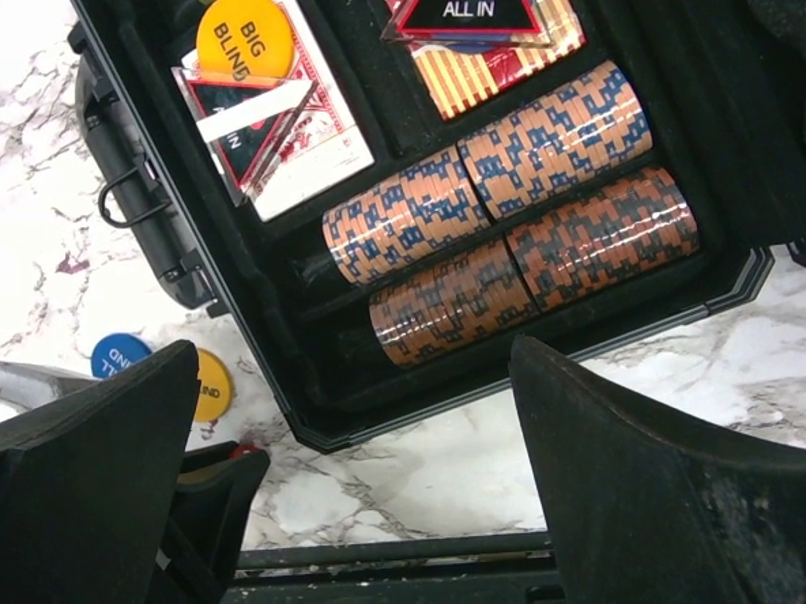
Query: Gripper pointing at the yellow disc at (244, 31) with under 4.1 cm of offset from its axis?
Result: No.
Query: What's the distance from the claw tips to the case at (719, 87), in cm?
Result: 15.1 cm.
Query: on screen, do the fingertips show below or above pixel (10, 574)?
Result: Above.
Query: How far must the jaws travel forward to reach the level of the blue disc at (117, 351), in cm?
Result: 10.4 cm.
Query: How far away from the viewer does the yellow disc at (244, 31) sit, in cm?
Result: 24.6 cm.
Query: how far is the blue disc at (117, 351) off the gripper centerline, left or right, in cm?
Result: Left 15.7 cm.
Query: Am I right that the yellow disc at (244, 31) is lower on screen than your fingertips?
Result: No.
